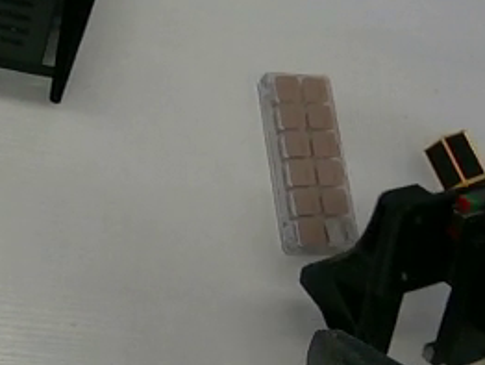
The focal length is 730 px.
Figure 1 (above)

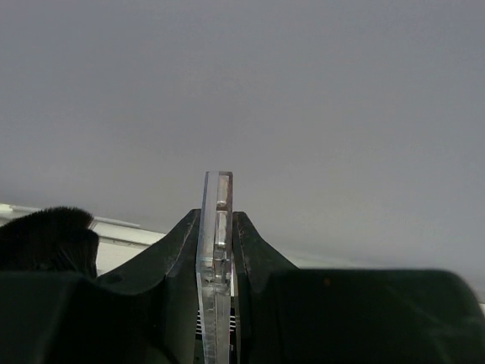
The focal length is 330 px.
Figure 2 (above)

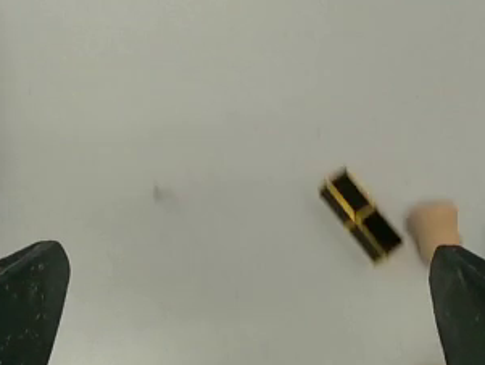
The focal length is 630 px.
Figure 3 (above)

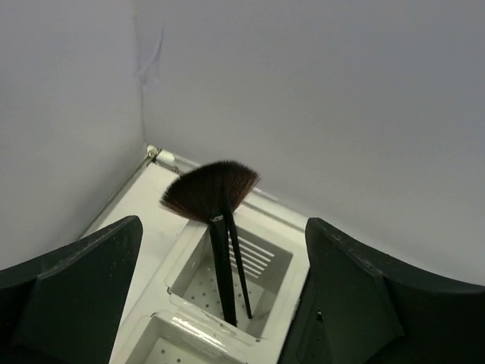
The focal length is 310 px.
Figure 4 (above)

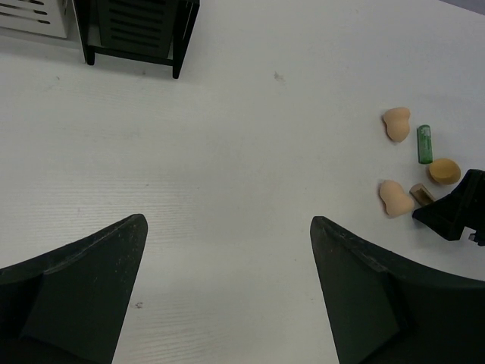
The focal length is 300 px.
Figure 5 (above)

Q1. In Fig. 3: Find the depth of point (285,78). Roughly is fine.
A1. About 0.53 metres.

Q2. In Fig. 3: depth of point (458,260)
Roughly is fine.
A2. Somewhere near 0.13 metres.

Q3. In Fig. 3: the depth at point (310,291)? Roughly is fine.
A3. 0.46 metres from the camera.

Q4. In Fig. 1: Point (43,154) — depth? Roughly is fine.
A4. The camera is 0.45 metres from point (43,154).

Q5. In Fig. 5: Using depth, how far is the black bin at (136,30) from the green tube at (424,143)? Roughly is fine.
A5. Close to 0.47 metres.

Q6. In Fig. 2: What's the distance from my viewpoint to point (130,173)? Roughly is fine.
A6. Somewhere near 0.37 metres.

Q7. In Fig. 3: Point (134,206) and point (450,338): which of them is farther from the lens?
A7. Looks like point (134,206).

